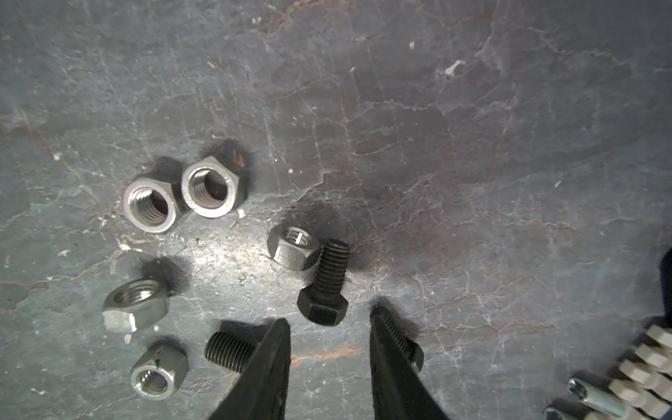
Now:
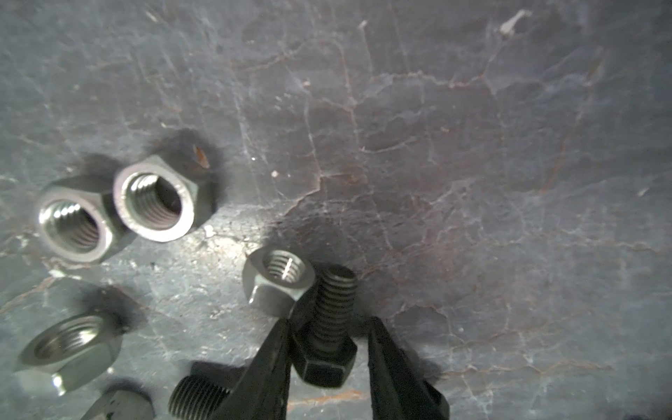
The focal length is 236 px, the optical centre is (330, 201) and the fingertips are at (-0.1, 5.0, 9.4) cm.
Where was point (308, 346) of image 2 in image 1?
[313, 296]
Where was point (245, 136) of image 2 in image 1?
[270, 144]
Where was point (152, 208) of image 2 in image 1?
[203, 194]
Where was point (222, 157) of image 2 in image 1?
[253, 159]
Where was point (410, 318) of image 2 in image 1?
[392, 283]
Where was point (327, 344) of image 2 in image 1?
[327, 295]
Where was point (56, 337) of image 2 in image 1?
[127, 293]
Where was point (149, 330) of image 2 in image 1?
[190, 293]
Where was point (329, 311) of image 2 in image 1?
[329, 270]
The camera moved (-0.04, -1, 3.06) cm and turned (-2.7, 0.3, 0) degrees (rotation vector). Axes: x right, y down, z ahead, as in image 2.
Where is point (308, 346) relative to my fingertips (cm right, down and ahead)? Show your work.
In image 1: (313, 296)
Lens distortion: small
Corrected for the turn = (313, 296) rotated by (2.7, -0.3, 0) degrees = (312, 283)
Parallax in y = 283 - 346 = -63 px
Pixels from centre = 283 - 201 = 82 px
Depth = (focal length × move down - pixels from centre × move ahead) / parallax = (236 × (-1) - 82 × 3.06) / (-63) = (-236 - 250.92) / (-63) = -486.92 / (-63) = 7.7 cm
Right of the camera ≈ -0.7 cm
Down from the camera ≈ 4.5 cm
Offset = (right, down, depth) - fingertips = (-0.7, 4.5, 7.7) - (-0.1, 5.0, 9.4) = (-0.6, -0.5, -1.7) cm
Between the fingers? maybe
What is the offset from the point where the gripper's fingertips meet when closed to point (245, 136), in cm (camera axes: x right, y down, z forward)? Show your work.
In image 1: (270, 144)
Lens distortion: small
Corrected for the turn = (270, 144) rotated by (2.7, -0.3, 0) degrees = (268, 132)
Parallax in x = 268 - 245 = 23 px
Pixels from centre = 268 - 330 = -62 px
Depth = (focal length × move right - pixels from centre × move ahead) / parallax = (236 × (-0.04) - (-62) × 3.06) / 23 = (-9.44 - (-189.72)) / 23 = 180.28 / 23 = 7.8 cm
Right of the camera ≈ -2.8 cm
Down from the camera ≈ -2.0 cm
Offset = (right, down, depth) - fingertips = (-2.8, -2.0, 7.8) - (-0.1, 5.0, 9.4) = (-2.7, -7.0, -1.6) cm
Between the fingers? no
